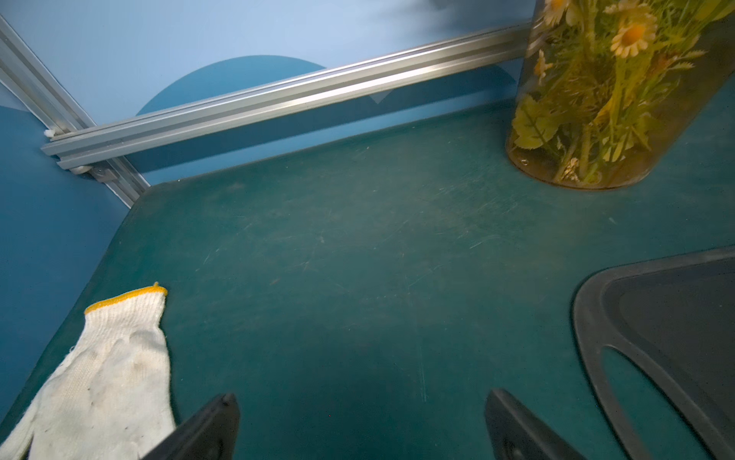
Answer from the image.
(1) Are my finger tips less than 5 inches off from the white glove? Format: JSON
Solution: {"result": false}
